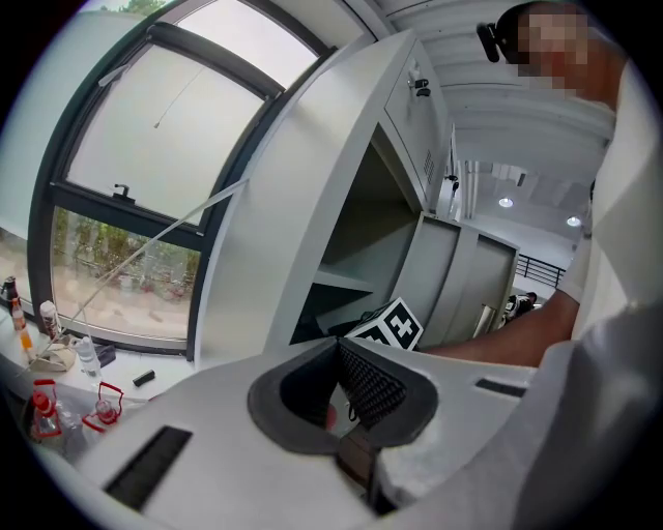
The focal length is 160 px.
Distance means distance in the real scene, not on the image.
The distance of point x=471, y=241 from point x=456, y=230 is about four centimetres.
The camera is separated from point x=471, y=241 by twenty-eight centimetres.
Looking at point x=312, y=349 and point x=199, y=302, the camera sits closer to point x=312, y=349.
Given point x=456, y=230 and point x=212, y=227, the farther one from the lens is point x=212, y=227.
In camera coordinates, point x=447, y=260 has a depth of thirty centimetres.
